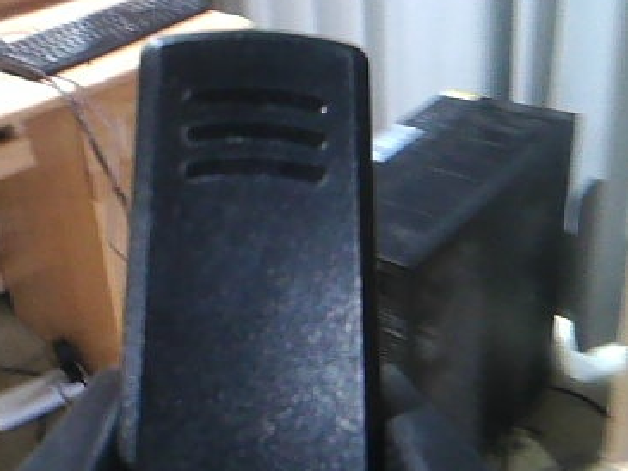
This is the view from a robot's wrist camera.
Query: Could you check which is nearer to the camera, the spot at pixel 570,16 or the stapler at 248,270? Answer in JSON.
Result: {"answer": "stapler at 248,270"}
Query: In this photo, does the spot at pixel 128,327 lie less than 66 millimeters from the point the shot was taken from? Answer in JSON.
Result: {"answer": false}
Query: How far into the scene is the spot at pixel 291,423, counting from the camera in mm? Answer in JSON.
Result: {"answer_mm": 103}
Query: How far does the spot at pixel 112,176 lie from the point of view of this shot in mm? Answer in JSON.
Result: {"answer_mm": 1419}
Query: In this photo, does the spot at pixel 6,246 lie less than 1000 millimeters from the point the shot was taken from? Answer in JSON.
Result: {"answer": false}
